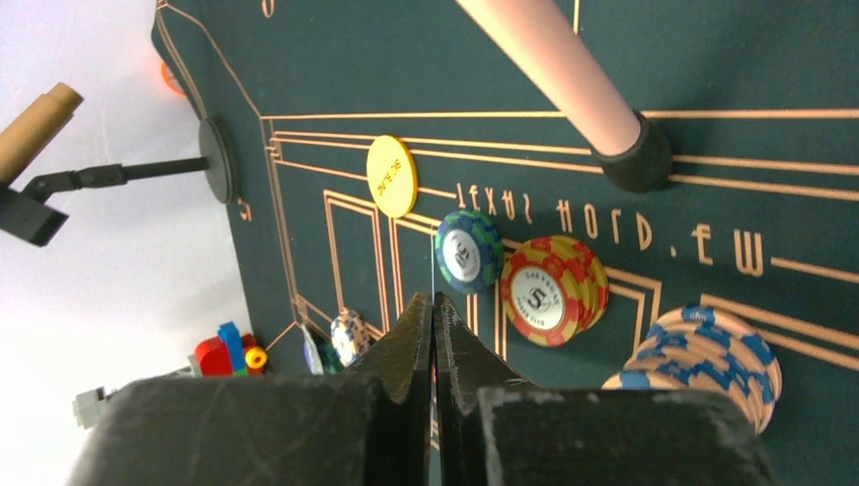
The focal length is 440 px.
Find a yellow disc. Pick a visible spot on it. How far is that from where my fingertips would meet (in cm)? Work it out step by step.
Where the fingertips would meet: pixel (431, 326), depth ≈ 14.8 cm
Yellow disc: pixel (392, 174), depth ≈ 25.5 cm
Ahead = object depth - fingertip depth = 25.5 - 14.8 = 10.7 cm
Right of the fingertips ≈ -2.4 cm
Down from the fingertips ≈ -6.9 cm
Straight-line distance = sqrt(ahead^2 + right^2 + down^2) = sqrt(10.7^2 + (-2.4)^2 + (-6.9)^2) = 13.0 cm
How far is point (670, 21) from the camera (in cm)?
12.8
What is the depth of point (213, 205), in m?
0.66
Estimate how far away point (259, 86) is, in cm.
40.0
